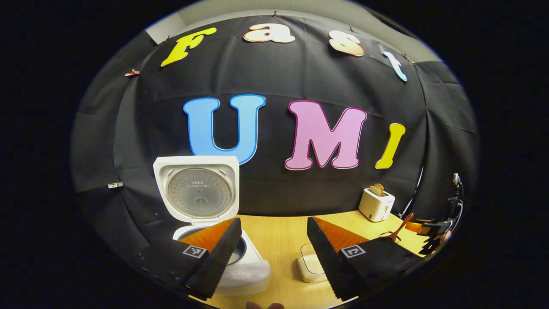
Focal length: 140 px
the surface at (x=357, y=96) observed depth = 0.456 meters
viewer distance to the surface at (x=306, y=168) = 0.551 meters
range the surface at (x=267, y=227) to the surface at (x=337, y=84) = 0.801 meters
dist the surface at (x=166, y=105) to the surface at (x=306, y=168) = 0.703 meters
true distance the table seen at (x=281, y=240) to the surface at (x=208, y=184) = 0.415 meters
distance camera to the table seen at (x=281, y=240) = 0.495 meters
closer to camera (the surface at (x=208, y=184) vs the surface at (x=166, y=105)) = The surface at (x=208, y=184)
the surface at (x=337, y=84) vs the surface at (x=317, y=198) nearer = The surface at (x=337, y=84)
